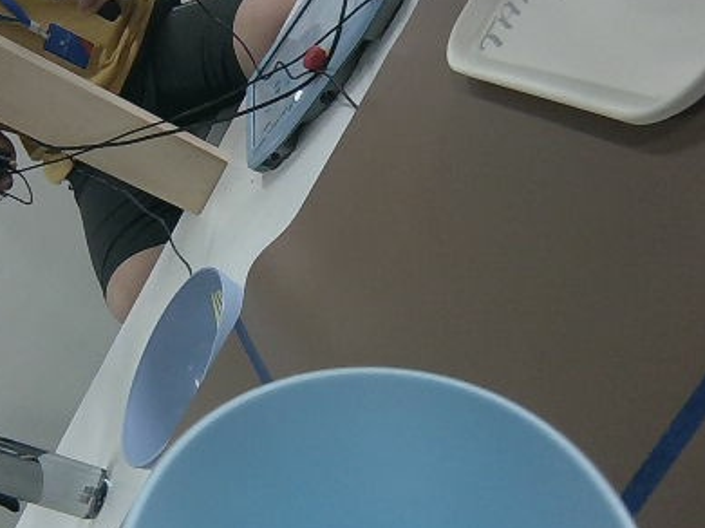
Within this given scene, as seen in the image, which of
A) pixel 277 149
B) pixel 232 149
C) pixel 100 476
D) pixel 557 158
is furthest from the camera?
pixel 232 149

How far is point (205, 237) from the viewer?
114.3 cm

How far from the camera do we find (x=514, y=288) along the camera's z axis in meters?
0.391

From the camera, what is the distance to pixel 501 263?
15.99 inches

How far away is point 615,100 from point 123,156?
0.897 metres

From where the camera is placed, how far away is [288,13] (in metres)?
1.252

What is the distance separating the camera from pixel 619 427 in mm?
311

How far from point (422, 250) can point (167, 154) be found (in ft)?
2.554

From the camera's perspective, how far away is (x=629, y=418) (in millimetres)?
308

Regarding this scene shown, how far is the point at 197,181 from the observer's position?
1.207 meters

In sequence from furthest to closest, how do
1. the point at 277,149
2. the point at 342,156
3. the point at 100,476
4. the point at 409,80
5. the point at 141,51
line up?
the point at 141,51
the point at 100,476
the point at 277,149
the point at 342,156
the point at 409,80

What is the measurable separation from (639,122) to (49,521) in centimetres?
113.7

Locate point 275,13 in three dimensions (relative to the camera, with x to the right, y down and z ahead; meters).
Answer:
(-0.115, -0.374, 1.260)

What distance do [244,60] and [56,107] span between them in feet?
1.019

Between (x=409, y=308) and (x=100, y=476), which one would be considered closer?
(x=409, y=308)

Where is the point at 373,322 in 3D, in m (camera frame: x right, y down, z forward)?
(0.012, 0.034, 0.482)

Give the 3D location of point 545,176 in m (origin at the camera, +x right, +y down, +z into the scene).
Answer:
(0.091, -0.042, 0.407)

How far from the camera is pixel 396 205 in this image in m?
0.517

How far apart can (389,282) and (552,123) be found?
0.426 feet

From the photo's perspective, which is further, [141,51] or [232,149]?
[141,51]

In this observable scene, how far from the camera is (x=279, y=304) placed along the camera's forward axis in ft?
1.973

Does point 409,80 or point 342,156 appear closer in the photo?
point 409,80

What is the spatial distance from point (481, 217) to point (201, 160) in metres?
0.818
